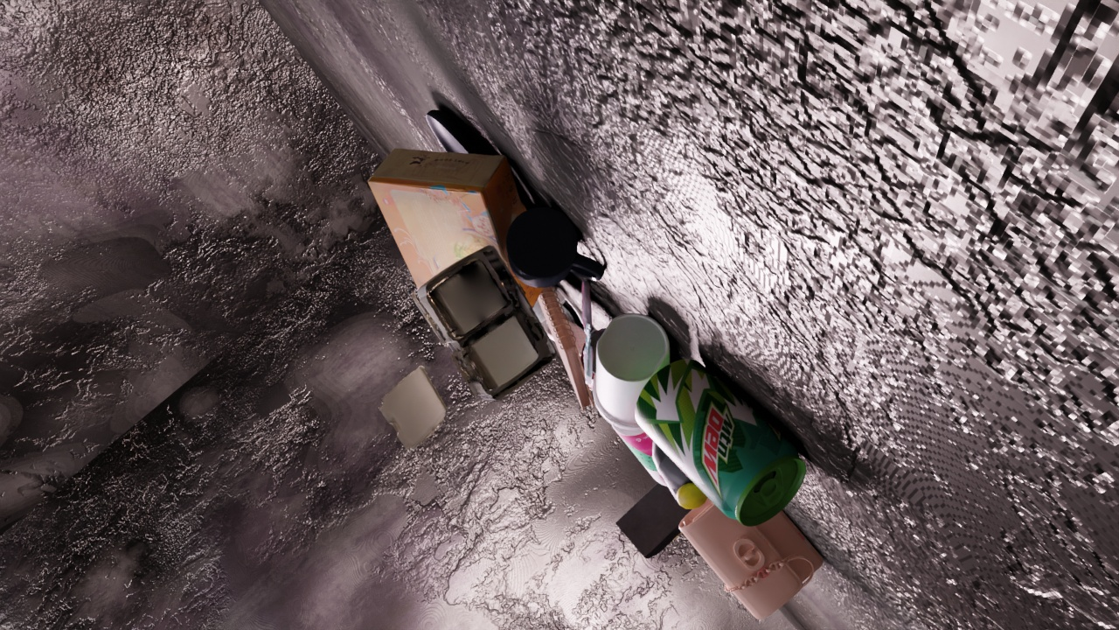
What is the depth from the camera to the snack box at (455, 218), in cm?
91.8
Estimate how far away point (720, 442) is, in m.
0.667
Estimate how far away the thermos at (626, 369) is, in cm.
88.5
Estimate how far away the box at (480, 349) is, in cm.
84.6
